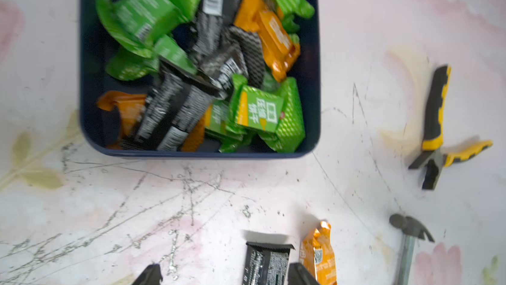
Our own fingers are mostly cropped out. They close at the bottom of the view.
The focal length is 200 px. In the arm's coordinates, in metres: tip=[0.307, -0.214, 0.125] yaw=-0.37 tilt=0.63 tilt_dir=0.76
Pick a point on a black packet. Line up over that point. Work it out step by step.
Black packet: pixel (268, 256)
Going straight down, the gripper lands at: (191, 226)
Error right in the image ≈ 0.075 m
Error up in the image ≈ -0.031 m
Image right, in the arm's axes = (cos(yaw), sin(yaw)) = (cos(-0.37), sin(-0.37)) = (0.932, -0.362)
Image up, in the arm's axes = (-sin(yaw), cos(yaw)) = (0.362, 0.932)
Move = error right × image right + error up × image up = 0.075 × (0.932, -0.362) + (-0.031) × (0.362, 0.932) = (0.059, -0.056) m
New position = tip + move = (0.307, -0.214) + (0.059, -0.056) = (0.366, -0.270) m
Distance to move = √(0.059² + (-0.056)²) = 0.081 m
Lined up before the move (within 0.02 m)? 0.081 ≥ 0.02, so no
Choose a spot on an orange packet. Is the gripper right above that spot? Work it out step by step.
Orange packet: pixel (316, 252)
Going straight down, the gripper lands at: (191, 226)
Error right in the image ≈ 0.121 m
Error up in the image ≈ -0.027 m
Image right, in the arm's axes = (cos(yaw), sin(yaw)) = (cos(-0.37), sin(-0.37)) = (0.932, -0.362)
Image up, in the arm's axes = (-sin(yaw), cos(yaw)) = (0.362, 0.932)
Move = error right × image right + error up × image up = 0.121 × (0.932, -0.362) + (-0.027) × (0.362, 0.932) = (0.103, -0.069) m
New position = tip + move = (0.307, -0.214) + (0.103, -0.069) = (0.410, -0.283) m
Distance to move = √(0.103² + (-0.069)²) = 0.124 m
Lined up (within 0.02 m)? 0.124 ≥ 0.02, so no
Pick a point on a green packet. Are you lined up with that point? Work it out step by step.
Green packet: pixel (137, 19)
Going straight down, the gripper lands at: (191, 226)
Error right in the image ≈ -0.050 m
Error up in the image ≈ 0.166 m
Image right, in the arm's axes = (cos(yaw), sin(yaw)) = (cos(-0.37), sin(-0.37)) = (0.932, -0.362)
Image up, in the arm's axes = (-sin(yaw), cos(yaw)) = (0.362, 0.932)
Move = error right × image right + error up × image up = -0.050 × (0.932, -0.362) + 0.166 × (0.362, 0.932) = (0.013, 0.173) m
New position = tip + move = (0.307, -0.214) + (0.013, 0.173) = (0.320, -0.041) m
Distance to move = √(0.013² + 0.173²) = 0.173 m
Lined up (within 0.02 m)? 0.173 ≥ 0.02, so no
